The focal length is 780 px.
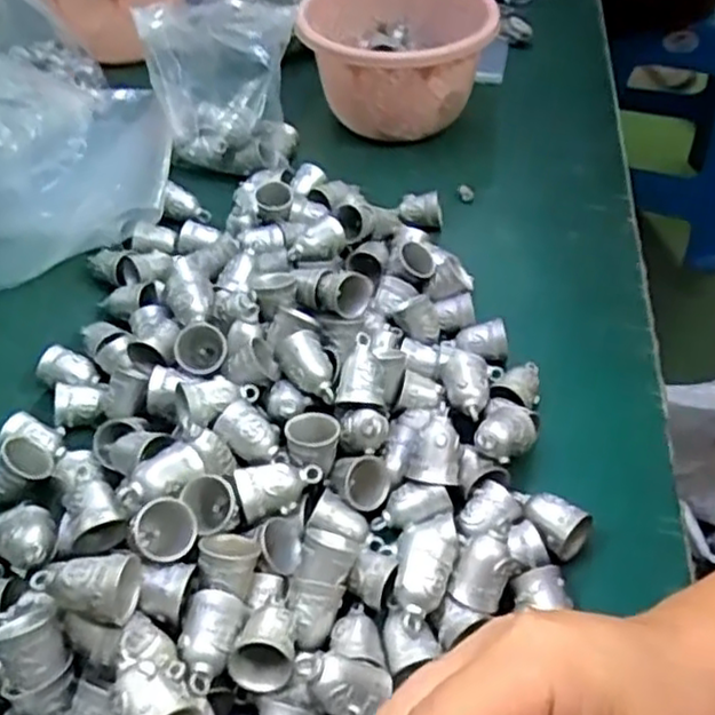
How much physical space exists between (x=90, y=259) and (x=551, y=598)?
353 millimetres

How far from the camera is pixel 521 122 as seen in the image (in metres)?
0.597

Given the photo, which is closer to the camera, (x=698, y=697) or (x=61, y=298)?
(x=698, y=697)

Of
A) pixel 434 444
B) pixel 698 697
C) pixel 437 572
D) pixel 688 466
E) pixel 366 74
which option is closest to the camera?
pixel 698 697

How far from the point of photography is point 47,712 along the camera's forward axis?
11.70 inches

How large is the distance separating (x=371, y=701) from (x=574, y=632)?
0.099 metres

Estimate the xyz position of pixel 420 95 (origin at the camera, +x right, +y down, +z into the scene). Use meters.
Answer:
(0.047, -0.196, 0.569)

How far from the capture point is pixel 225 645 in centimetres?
30.5

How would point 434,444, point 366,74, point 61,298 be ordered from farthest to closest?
point 366,74 > point 61,298 > point 434,444

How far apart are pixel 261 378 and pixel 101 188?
0.272 m

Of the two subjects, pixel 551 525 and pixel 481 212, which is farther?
pixel 481 212

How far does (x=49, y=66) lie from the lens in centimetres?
64.4

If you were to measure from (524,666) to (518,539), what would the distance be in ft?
0.430

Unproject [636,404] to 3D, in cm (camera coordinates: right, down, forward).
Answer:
(15.4, 2.6, 42.3)

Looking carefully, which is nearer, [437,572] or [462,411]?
[437,572]

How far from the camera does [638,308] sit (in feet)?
1.547

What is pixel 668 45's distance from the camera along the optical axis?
44.77 inches

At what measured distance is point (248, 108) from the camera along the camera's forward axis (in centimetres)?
55.3

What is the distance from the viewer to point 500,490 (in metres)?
0.363

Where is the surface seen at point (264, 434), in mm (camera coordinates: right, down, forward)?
(-44, 36, 375)

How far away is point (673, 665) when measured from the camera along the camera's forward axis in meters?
0.227

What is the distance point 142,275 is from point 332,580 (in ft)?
0.811

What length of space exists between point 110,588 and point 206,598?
0.039m
